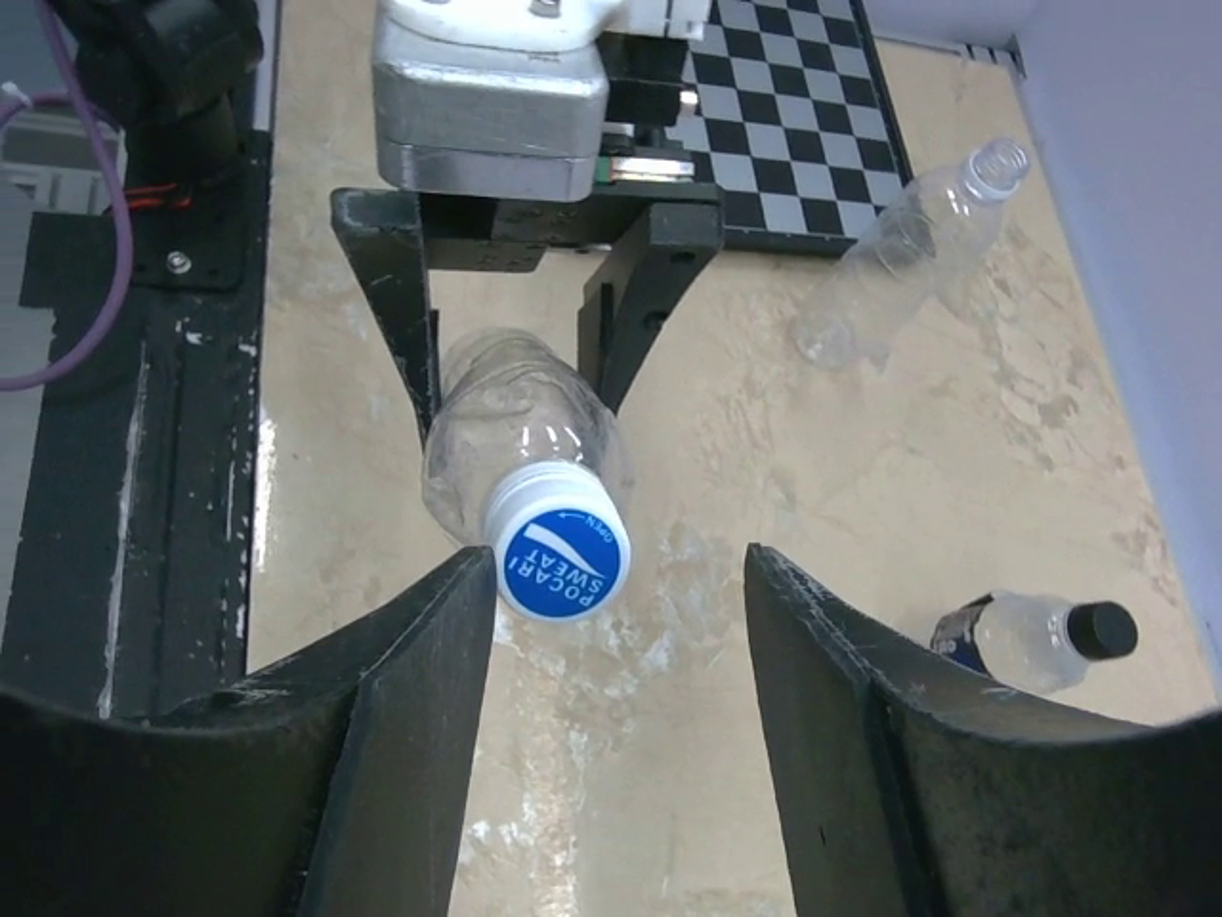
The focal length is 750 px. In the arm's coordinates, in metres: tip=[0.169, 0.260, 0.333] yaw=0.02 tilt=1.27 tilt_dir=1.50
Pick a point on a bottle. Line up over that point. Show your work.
Bottle: pixel (527, 467)
Spot straight below the gripper: (611, 566)
Offset right in the image ≈ -0.018 m
Offset up in the image ≈ 0.023 m
Image right, in the arm's axes = (cos(yaw), sin(yaw)) = (cos(0.02), sin(0.02)) = (1.000, 0.020)
Image up, in the arm's axes = (-sin(yaw), cos(yaw)) = (-0.020, 1.000)
Move = offset right · image right + offset up · image up = -0.018 · (1.000, 0.020) + 0.023 · (-0.020, 1.000) = (-0.018, 0.023) m
Goal = tip + move = (0.169, 0.260) + (-0.018, 0.023) = (0.151, 0.283) m
Distance to move = √((-0.018)² + 0.023²) = 0.029 m
Lined up before the move (within 0.02 m)? 0.029 ≥ 0.02, so no
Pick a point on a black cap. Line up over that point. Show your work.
Black cap: pixel (1100, 629)
Spot straight below the gripper: (611, 566)
Offset right in the image ≈ 0.303 m
Offset up in the image ≈ 0.028 m, after correcting for the viewing angle (in raw pixels, the point is below the landing spot)
Image right, in the arm's axes = (cos(yaw), sin(yaw)) = (cos(0.02), sin(0.02)) = (1.000, 0.020)
Image up, in the arm's axes = (-sin(yaw), cos(yaw)) = (-0.020, 1.000)
Move = offset right · image right + offset up · image up = 0.303 · (1.000, 0.020) + 0.028 · (-0.020, 1.000) = (0.302, 0.034) m
Goal = tip + move = (0.169, 0.260) + (0.302, 0.034) = (0.471, 0.294) m
Distance to move = √(0.302² + 0.034²) = 0.304 m
Lined up before the move (within 0.02 m)? 0.304 ≥ 0.02, so no
